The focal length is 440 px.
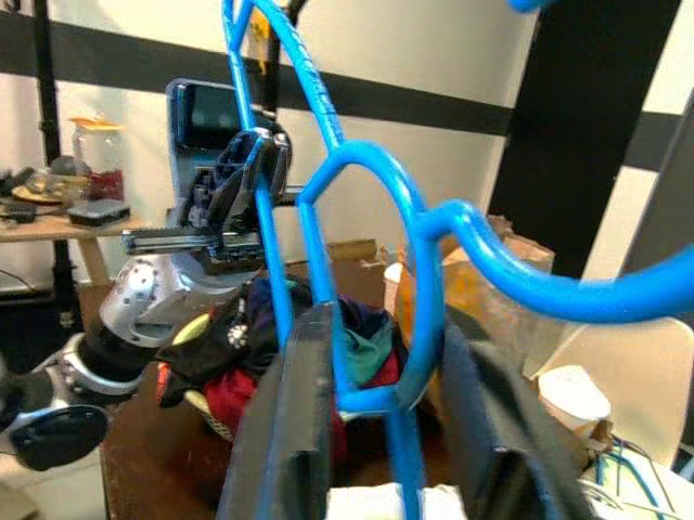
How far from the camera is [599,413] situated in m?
0.553

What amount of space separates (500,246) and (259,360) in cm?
44.1

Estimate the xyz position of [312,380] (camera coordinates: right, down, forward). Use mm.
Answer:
(-6, 22, 75)

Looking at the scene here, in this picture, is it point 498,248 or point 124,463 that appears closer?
point 498,248

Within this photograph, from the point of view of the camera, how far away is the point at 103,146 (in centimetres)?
122.7

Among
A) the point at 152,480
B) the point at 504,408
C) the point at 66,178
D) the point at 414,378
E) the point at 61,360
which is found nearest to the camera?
the point at 504,408

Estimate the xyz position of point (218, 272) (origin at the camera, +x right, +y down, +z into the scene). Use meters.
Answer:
(-0.074, 0.011, 0.251)

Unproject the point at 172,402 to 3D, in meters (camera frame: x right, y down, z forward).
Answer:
(-0.202, 0.174, 0.506)

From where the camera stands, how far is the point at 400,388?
4.38 inches

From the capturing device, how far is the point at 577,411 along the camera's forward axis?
55.2 centimetres

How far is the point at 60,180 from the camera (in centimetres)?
127.5

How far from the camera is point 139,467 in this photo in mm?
510

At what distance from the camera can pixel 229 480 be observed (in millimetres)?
66

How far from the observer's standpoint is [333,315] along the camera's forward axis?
0.105 metres

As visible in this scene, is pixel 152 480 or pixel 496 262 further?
pixel 152 480

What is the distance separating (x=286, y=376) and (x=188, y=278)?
22.9 cm

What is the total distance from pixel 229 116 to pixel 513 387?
257 mm

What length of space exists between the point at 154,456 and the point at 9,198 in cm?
111.0

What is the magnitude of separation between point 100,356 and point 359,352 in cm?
31.8

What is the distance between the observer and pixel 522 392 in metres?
0.073

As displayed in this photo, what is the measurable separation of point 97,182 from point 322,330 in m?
1.380

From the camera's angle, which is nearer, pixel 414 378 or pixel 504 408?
pixel 504 408

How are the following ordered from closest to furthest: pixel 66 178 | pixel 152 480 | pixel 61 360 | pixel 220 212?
pixel 220 212
pixel 61 360
pixel 152 480
pixel 66 178
